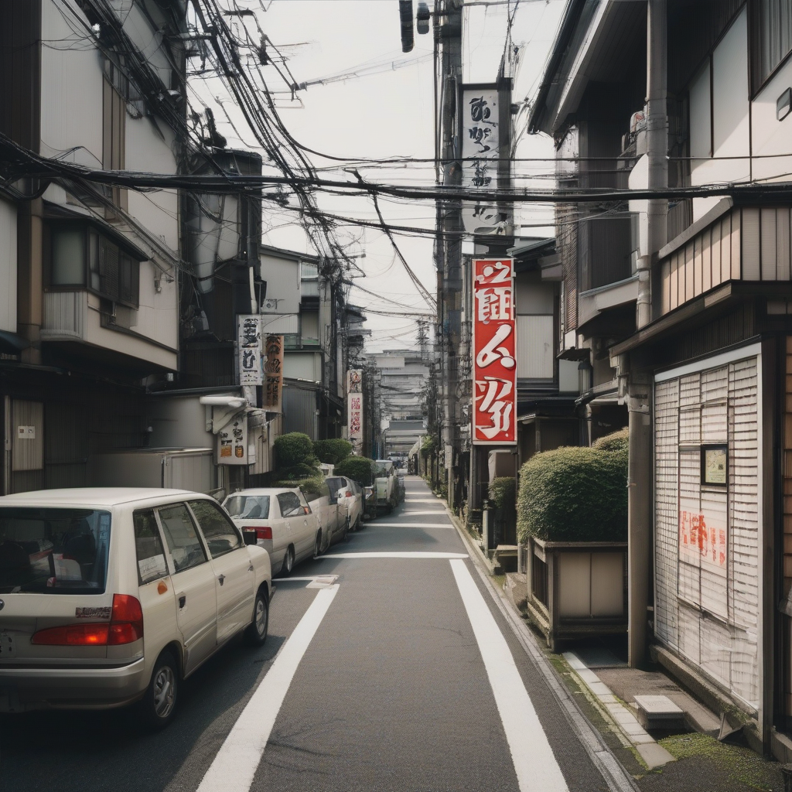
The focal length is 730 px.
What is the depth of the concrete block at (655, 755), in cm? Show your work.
Edge pixels: (635, 746), (675, 759)
True size ≈ 29.9 cm
Size in the image = √((675 - 635)² + (759 - 746)²) = 42 px
Depth = focal length · true size / size in the image = 730 · 29.9 / 42 = 519.7 cm
